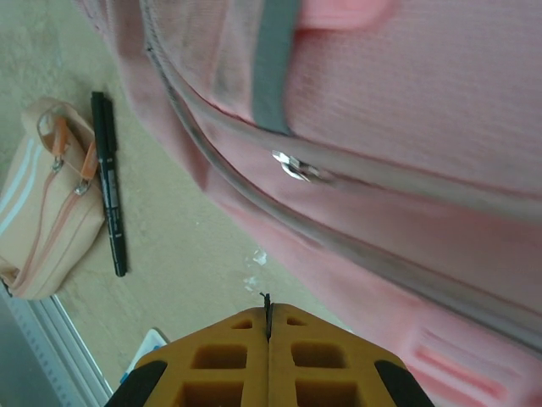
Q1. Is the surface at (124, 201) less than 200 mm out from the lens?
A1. no

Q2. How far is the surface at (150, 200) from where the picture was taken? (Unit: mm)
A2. approximately 235 mm

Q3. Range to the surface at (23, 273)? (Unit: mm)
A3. approximately 326 mm

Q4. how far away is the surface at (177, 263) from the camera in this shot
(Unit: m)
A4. approximately 0.234 m

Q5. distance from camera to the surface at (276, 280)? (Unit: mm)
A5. approximately 191 mm

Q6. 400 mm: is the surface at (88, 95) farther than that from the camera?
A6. no

